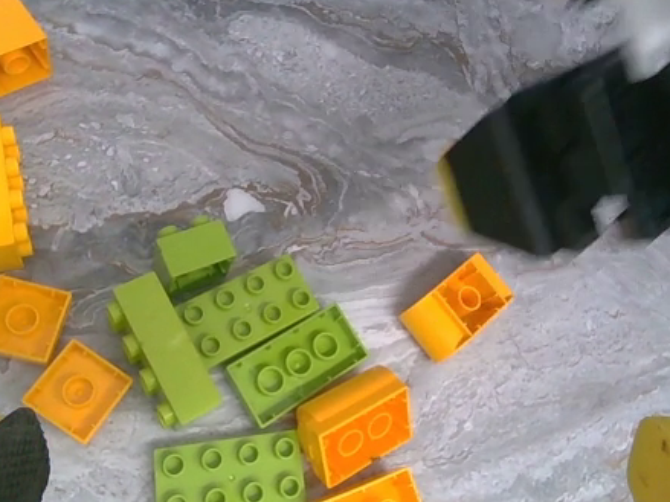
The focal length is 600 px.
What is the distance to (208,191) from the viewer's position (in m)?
0.314

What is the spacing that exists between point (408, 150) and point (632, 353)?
7.19 inches

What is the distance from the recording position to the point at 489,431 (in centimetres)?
31.7

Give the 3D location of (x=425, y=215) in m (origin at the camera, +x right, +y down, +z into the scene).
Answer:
(0.053, -0.021, 0.353)

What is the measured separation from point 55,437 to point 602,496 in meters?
0.274

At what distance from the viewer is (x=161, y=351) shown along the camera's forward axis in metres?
0.247

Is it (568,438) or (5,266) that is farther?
(568,438)

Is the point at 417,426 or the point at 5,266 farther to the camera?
the point at 417,426

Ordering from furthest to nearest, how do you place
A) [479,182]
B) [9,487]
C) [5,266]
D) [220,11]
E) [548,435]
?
[220,11], [548,435], [5,266], [479,182], [9,487]

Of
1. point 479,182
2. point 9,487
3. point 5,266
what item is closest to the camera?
point 9,487

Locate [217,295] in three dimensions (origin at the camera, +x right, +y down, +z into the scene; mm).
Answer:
(-53, 20, 271)

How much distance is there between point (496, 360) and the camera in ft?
1.095

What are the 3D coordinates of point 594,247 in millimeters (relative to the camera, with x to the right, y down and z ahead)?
(167, -2, 387)

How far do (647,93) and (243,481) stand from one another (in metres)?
0.218

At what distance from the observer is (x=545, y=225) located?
22.1cm

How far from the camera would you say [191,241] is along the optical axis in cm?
26.9

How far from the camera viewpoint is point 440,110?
38.8 centimetres

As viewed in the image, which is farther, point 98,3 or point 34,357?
point 98,3

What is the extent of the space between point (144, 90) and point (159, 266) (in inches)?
4.32

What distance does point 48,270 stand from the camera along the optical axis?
0.899 feet

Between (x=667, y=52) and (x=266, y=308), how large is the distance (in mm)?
188

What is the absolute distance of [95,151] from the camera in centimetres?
30.2

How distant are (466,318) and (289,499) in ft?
0.426
